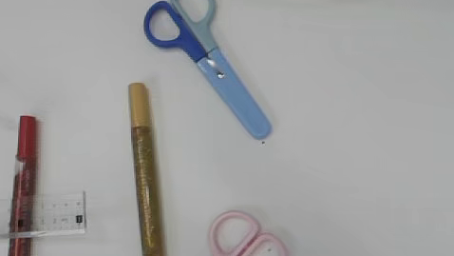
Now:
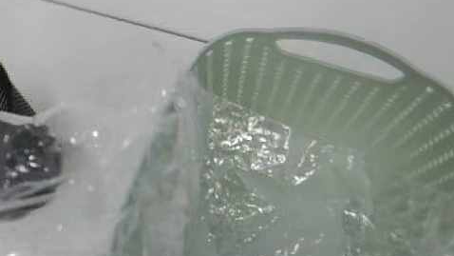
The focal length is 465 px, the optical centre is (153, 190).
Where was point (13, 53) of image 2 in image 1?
out of view
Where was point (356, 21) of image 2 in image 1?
out of view
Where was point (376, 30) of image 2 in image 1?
out of view
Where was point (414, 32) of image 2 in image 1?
out of view
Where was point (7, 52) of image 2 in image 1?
out of view
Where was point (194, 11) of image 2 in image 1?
out of view
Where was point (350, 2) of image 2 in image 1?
out of view
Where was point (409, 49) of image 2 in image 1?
out of view
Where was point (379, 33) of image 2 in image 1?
out of view
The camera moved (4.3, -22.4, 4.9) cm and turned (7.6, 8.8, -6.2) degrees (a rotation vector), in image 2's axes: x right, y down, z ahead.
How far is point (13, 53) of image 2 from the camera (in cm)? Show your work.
Same point in image 1: out of view, so can't triangulate
Depth: about 37.0 cm
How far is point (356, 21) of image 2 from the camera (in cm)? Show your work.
Same point in image 1: out of view, so can't triangulate
Depth: about 33.9 cm
